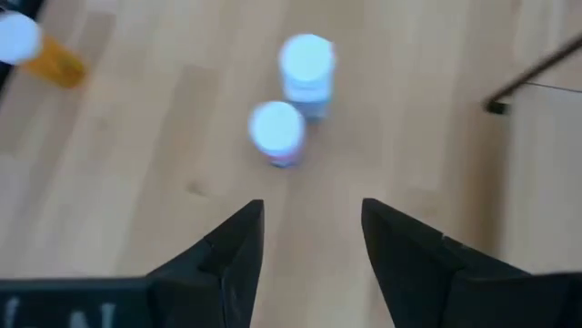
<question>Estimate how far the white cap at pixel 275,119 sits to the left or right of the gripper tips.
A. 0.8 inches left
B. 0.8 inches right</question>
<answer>A</answer>
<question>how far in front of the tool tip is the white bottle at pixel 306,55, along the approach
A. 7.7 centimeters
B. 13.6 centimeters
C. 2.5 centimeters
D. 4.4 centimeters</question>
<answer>B</answer>
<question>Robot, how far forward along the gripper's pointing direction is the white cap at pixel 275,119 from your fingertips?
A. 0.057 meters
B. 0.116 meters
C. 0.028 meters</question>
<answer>B</answer>
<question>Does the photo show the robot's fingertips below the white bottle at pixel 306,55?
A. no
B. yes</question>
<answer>B</answer>
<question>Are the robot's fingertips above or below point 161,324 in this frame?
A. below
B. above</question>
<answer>B</answer>
